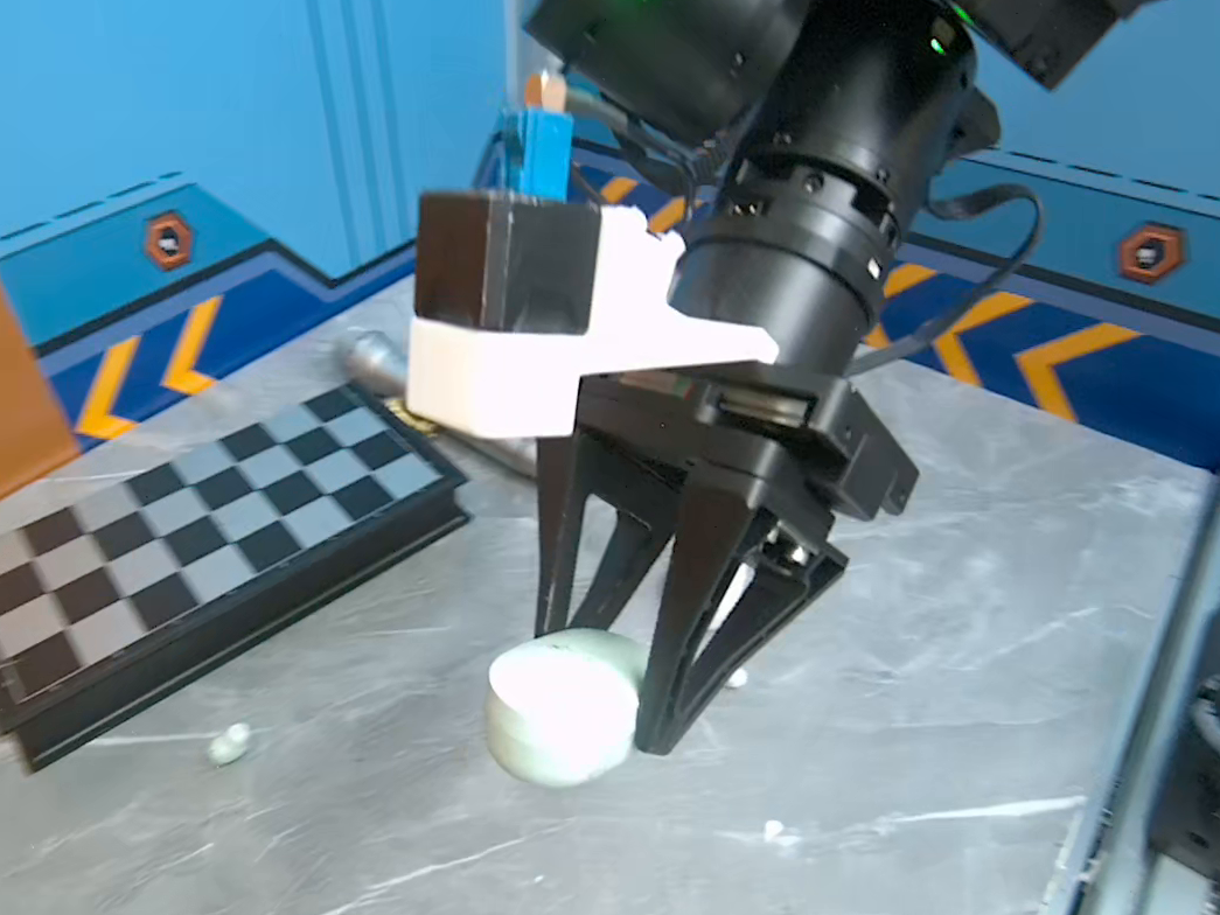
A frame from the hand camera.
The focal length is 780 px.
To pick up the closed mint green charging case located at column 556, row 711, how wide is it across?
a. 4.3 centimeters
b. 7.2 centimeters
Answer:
a. 4.3 centimeters
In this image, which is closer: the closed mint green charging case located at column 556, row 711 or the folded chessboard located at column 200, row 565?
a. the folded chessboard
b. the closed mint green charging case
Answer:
b. the closed mint green charging case
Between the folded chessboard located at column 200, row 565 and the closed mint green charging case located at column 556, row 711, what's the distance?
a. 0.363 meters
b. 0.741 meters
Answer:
a. 0.363 meters
